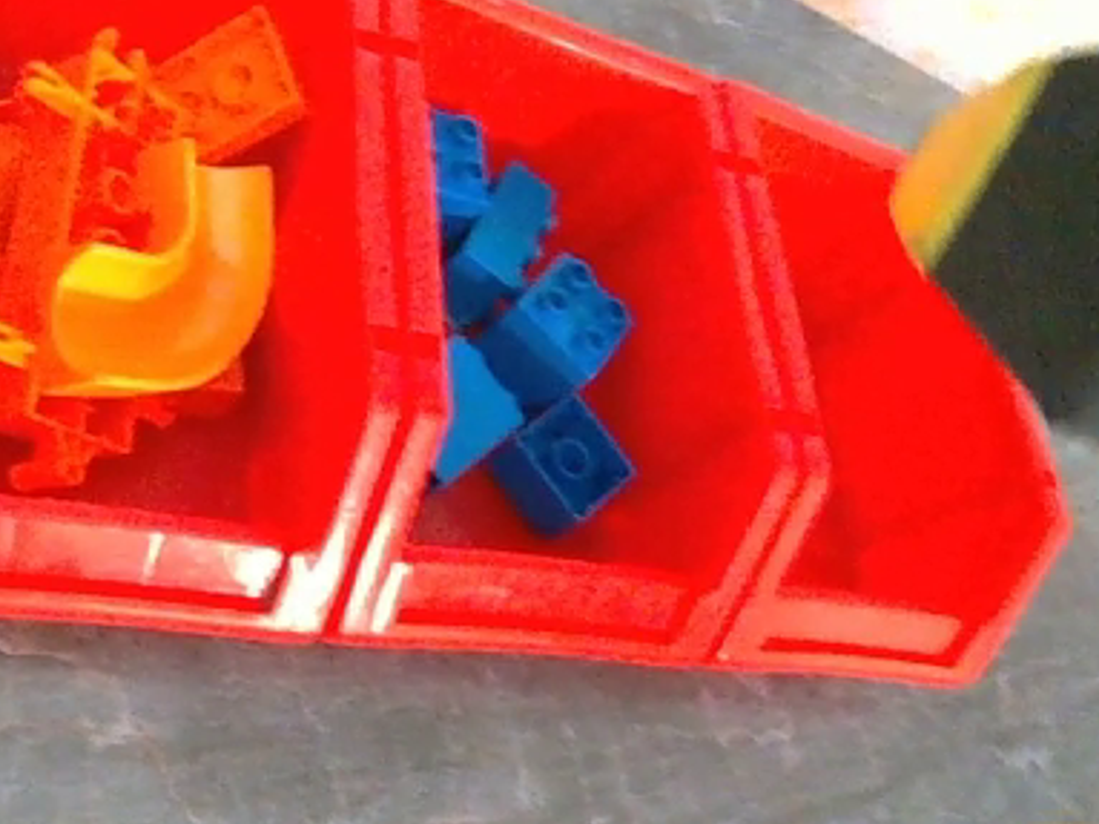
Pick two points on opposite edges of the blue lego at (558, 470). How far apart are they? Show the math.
Real span ≈ 3.8 cm
Endpoints: (514, 504), (608, 433)
Span in the image = √((608 - 514)² + (504 - 433)²) = 118 px
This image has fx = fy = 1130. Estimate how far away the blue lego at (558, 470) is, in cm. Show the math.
Distance from the camera = focal length · real span / span in the image = 1130 · 3.8 / 118 = 36.4 cm
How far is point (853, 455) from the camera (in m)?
0.430
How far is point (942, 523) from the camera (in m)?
0.392
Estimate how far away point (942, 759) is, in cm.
40.8
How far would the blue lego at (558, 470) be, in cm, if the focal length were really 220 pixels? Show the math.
Distance from the camera = focal length · real span / span in the image = 220 · 3.8 / 118 = 7.1 cm
